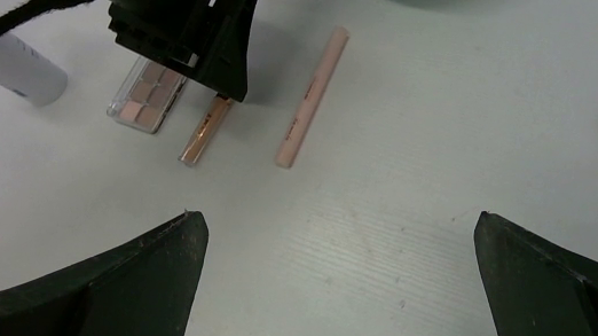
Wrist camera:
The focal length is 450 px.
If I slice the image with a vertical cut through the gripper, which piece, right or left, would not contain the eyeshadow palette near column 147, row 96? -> right
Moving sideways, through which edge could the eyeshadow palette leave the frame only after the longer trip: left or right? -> right
